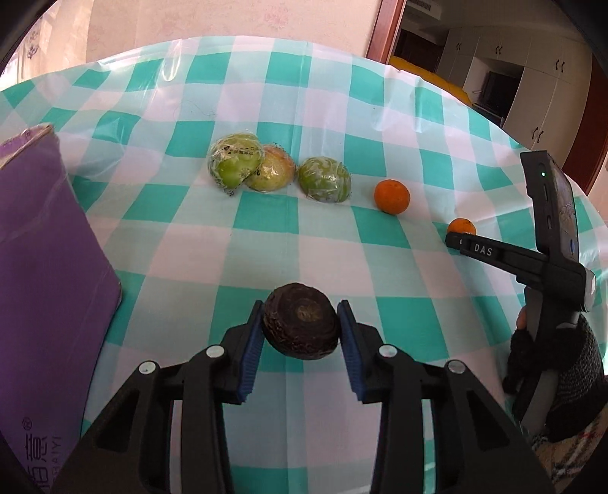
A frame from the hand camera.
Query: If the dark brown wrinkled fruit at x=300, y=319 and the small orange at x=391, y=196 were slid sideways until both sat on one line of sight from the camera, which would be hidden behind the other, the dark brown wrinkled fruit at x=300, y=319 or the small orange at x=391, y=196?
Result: the small orange
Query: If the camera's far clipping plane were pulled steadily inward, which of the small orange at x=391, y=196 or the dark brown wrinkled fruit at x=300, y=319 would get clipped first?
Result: the small orange
